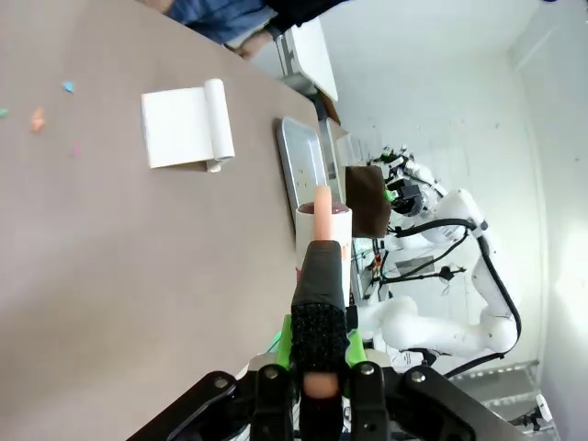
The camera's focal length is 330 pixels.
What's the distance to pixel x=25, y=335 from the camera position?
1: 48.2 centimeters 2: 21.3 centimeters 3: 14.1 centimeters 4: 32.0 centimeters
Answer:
2
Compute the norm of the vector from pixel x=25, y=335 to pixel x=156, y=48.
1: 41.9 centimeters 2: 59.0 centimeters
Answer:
1
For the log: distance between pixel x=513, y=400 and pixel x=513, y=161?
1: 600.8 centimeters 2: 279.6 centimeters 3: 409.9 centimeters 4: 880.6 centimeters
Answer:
2
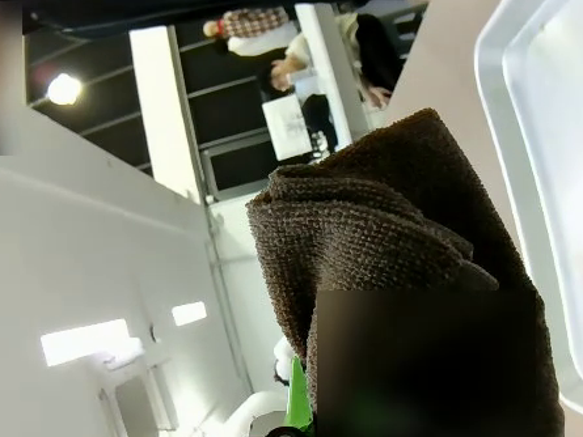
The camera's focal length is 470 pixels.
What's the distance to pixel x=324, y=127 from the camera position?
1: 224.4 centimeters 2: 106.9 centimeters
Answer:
1
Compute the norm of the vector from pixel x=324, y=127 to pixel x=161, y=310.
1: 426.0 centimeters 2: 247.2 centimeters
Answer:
2
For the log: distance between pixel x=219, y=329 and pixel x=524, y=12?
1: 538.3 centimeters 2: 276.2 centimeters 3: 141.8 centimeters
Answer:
1
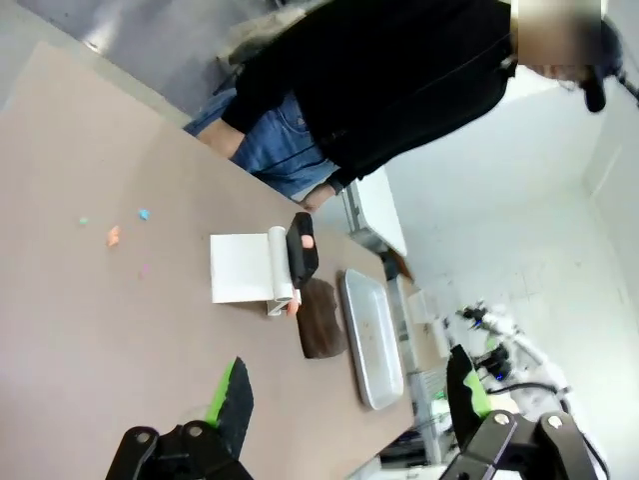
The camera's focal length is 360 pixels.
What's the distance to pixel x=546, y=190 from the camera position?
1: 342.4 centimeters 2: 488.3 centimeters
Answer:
1
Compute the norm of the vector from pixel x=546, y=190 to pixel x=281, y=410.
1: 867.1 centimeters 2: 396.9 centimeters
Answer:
2
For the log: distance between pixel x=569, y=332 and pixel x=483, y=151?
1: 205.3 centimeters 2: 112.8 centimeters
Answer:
1
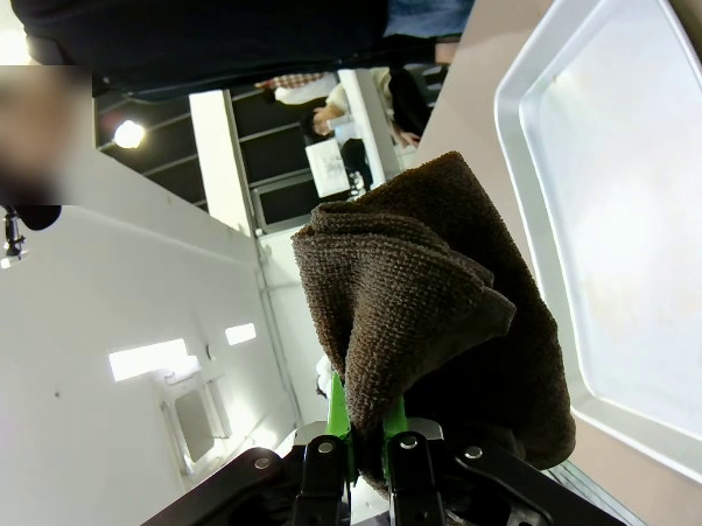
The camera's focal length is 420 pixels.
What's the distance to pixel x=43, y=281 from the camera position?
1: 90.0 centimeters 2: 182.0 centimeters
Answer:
2
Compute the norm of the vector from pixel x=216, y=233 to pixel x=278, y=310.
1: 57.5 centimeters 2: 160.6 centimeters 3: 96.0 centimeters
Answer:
2
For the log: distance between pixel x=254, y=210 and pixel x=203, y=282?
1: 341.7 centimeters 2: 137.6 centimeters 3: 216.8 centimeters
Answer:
3
